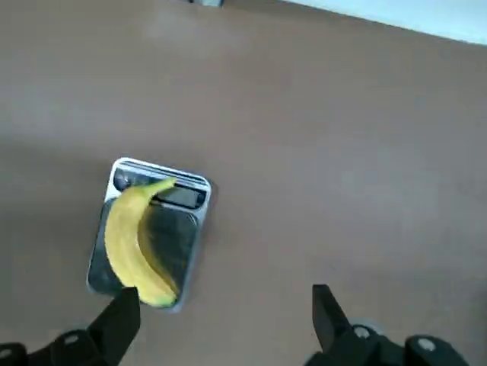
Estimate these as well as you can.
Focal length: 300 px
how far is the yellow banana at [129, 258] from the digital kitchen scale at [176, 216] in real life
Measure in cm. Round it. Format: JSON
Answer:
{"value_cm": 8}
